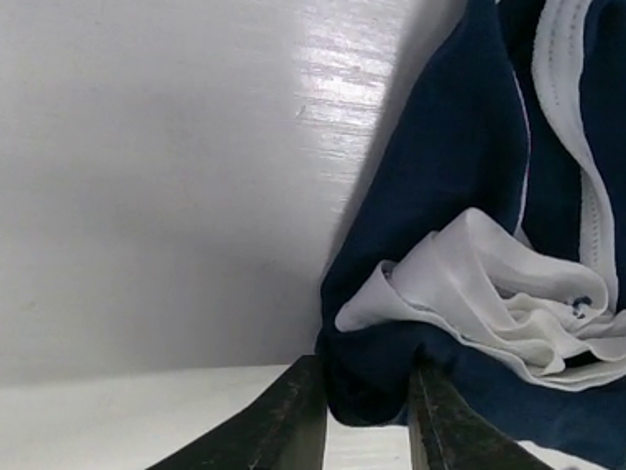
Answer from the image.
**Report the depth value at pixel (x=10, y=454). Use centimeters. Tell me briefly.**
Relative to the camera, pixel (x=10, y=454) sits at a depth of 14.9 cm.

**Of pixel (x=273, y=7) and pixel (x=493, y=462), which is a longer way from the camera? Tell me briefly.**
Comparing how far pixel (x=273, y=7) and pixel (x=493, y=462) are from the camera, the farther is pixel (x=273, y=7).

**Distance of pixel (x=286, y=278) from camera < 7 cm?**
no

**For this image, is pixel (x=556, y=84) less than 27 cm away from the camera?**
yes

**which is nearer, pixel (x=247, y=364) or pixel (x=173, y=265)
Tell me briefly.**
Between pixel (x=247, y=364) and pixel (x=173, y=265), the one that comes first in depth is pixel (x=173, y=265).

